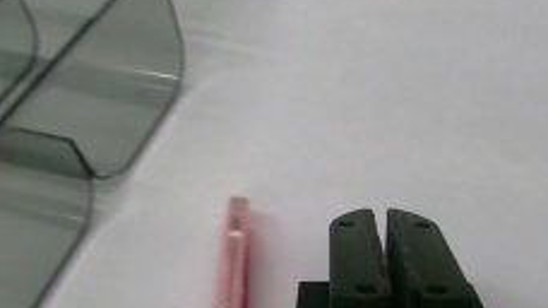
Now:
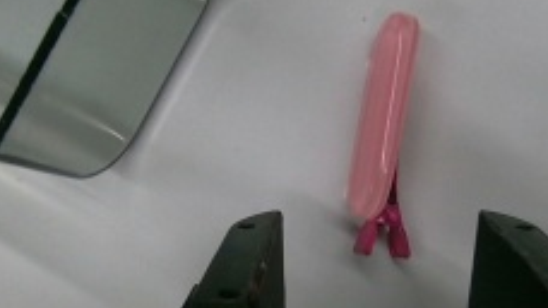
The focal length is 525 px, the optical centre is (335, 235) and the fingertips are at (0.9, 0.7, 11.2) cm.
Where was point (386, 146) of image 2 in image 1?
[237, 295]
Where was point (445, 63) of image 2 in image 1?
[286, 231]
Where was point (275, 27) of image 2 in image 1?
[142, 234]
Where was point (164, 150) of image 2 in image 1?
out of view
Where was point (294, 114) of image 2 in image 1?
[160, 294]
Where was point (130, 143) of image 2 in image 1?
out of view
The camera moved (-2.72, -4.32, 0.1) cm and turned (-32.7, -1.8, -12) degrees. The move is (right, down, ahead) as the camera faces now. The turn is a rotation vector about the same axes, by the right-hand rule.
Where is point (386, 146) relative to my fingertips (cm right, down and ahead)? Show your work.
In image 1: (237, 295)
Lens distortion: small
Corrected for the turn = (237, 295) rotated by (32.7, 1.8, 12) degrees = (267, -44)
Shift in y = -44 − 146 = -190 px
Pixels from centre = -44 − 235 = -279 px
Depth = (focal length × move down − pixels from centre × move ahead) / shift = (525 × (-4.32) − (-279) × 0.1) / (-190) = (-2268 − (-27.9)) / (-190) = -2240.1 / (-190) = 11.8 cm
Right of the camera = (x − centre x) × depth / focal length = (386 − 335) × 11.8 / 525 = 1.1 cm
Down from the camera = (y − centre y) × depth / focal length = (146 − 235) × 11.8 / 525 = -2.0 cm
From the fingertips = (right, down, depth) − fingertips = (1.1, -2.0, 11.8) − (0.9, 0.7, 11.2) = (0.2, -2.7, 0.6) cm
Would the fingertips close on that exact spot? no
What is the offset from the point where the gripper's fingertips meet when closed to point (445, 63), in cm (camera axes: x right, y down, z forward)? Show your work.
In image 1: (286, 231)
Lens distortion: small
Corrected for the turn = (286, 231) rotated by (32.7, 1.8, 12) degrees = (333, -116)
Shift in y = -116 − 63 = -179 px
Pixels from centre = -116 − 235 = -351 px
Depth = (focal length × move down − pixels from centre × move ahead) / shift = (525 × (-4.32) − (-351) × 0.1) / (-179) = (-2268 − (-35.1)) / (-179) = -2232.9 / (-179) = 12.5 cm
Right of the camera = (x − centre x) × depth / focal length = (445 − 335) × 12.5 / 525 = 2.6 cm
Down from the camera = (y − centre y) × depth / focal length = (63 − 235) × 12.5 / 525 = -4.1 cm
From the fingertips = (right, down, depth) − fingertips = (2.6, -4.1, 12.5) − (0.9, 0.7, 11.2) = (1.7, -4.8, 1.3) cm
Would the fingertips close on that exact spot? no
